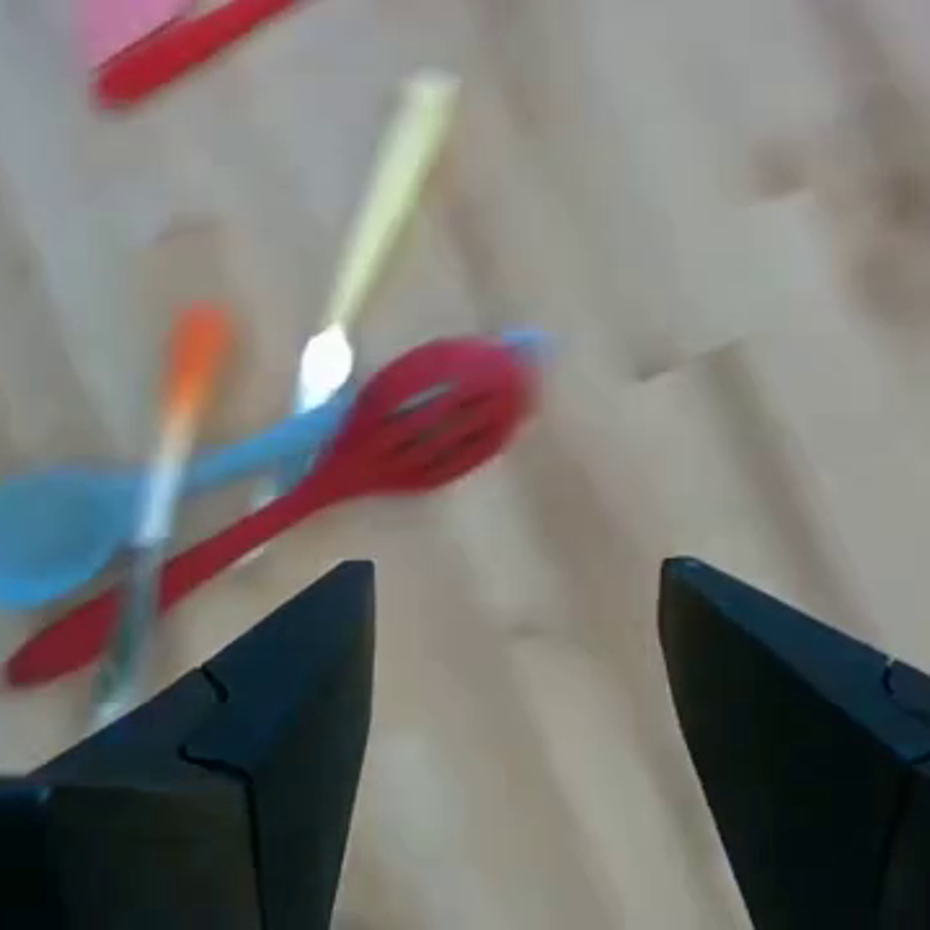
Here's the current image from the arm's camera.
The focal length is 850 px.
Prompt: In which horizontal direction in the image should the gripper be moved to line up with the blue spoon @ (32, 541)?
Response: left

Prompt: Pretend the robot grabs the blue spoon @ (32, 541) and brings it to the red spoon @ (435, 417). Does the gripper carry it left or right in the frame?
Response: right

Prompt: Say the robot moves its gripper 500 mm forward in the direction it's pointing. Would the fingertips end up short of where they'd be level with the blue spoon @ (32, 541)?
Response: No

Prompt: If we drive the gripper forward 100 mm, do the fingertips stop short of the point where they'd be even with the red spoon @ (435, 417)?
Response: Yes

